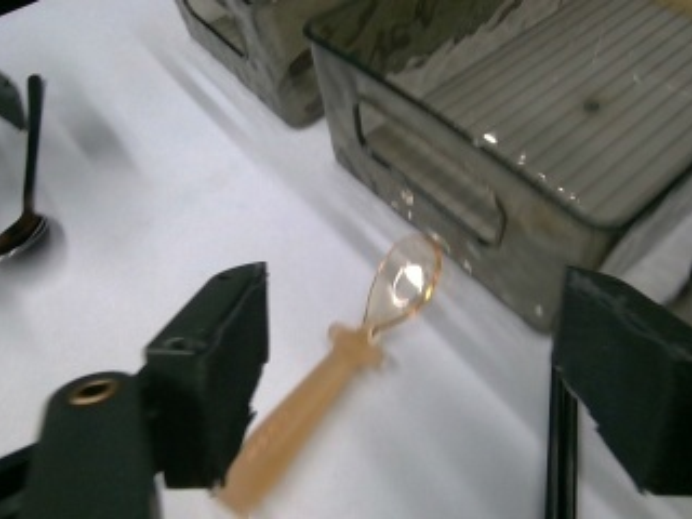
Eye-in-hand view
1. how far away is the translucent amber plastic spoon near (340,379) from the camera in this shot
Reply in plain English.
The translucent amber plastic spoon near (340,379) sits about 7.3 inches away.
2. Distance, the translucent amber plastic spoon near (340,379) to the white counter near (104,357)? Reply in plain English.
They're about 4.4 inches apart.
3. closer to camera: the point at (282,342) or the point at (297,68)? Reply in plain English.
Pretty sure it's the point at (282,342).
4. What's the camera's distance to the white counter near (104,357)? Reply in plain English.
Roughly 8.5 inches.
